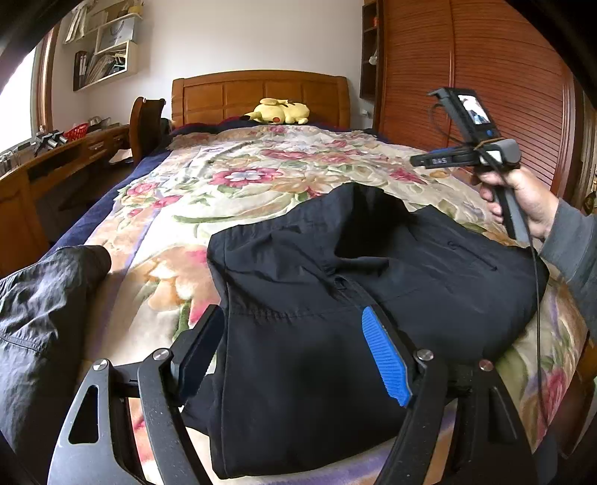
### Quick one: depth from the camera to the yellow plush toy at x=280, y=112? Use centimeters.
~131.6 centimeters

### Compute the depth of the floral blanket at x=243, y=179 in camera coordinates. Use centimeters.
~56.5 centimeters

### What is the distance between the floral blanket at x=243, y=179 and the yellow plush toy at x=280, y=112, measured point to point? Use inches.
~41.1 inches

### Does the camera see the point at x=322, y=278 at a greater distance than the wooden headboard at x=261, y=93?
no

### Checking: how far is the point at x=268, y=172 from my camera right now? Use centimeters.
~61.8 centimeters

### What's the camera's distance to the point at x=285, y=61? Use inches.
~51.9 inches

